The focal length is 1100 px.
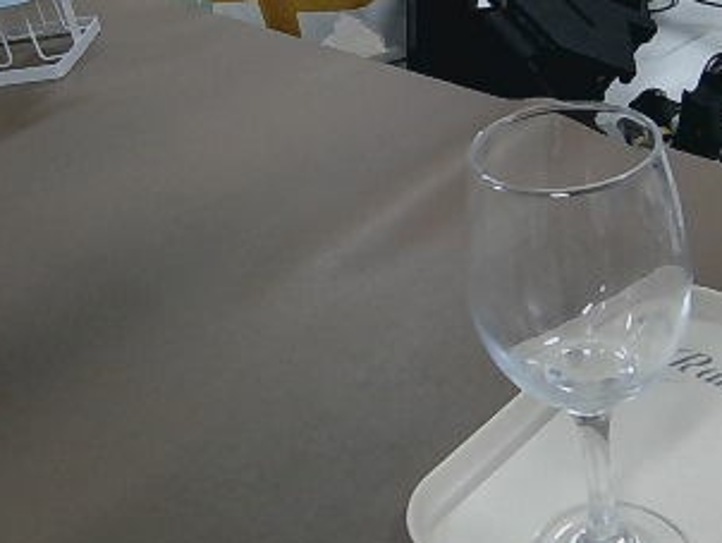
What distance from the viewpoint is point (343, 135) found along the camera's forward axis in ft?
2.763

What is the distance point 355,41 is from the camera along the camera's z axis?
45.61 inches

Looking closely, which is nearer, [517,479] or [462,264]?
[517,479]

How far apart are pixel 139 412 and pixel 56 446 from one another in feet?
0.150

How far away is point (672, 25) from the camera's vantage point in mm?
1155

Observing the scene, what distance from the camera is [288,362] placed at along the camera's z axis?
617 mm

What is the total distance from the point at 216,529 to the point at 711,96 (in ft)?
1.577

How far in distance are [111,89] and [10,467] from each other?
50.0 cm

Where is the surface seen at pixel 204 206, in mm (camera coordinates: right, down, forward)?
(-111, -46, 789)

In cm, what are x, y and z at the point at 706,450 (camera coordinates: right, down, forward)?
(15.6, 8.1, 50.1)

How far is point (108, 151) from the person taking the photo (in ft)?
2.945

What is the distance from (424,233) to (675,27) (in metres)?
0.584

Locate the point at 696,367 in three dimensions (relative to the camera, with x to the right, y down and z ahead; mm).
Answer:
(166, 47, 547)

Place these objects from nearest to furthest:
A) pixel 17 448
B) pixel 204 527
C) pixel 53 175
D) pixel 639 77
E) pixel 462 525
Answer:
pixel 462 525, pixel 204 527, pixel 17 448, pixel 53 175, pixel 639 77

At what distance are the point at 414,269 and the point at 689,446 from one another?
21.6 centimetres

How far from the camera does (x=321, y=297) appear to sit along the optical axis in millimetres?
662

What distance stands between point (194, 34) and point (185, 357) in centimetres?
53.7

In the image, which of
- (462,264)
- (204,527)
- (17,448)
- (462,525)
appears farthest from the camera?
(462,264)

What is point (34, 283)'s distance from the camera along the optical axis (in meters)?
0.743

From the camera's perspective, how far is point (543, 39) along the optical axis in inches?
34.79

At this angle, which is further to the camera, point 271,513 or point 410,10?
point 410,10

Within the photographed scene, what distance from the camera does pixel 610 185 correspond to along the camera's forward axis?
330 mm
